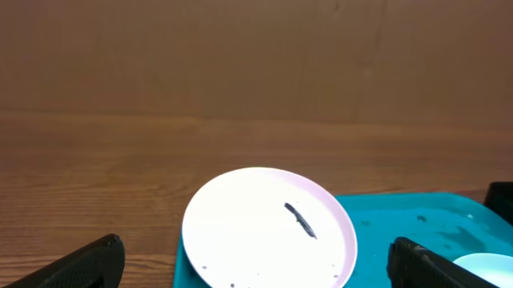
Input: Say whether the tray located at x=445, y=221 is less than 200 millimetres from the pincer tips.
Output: No.
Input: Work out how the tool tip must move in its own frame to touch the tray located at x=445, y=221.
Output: 251 millimetres to the right, then 169 millimetres down, then 212 millimetres forward.
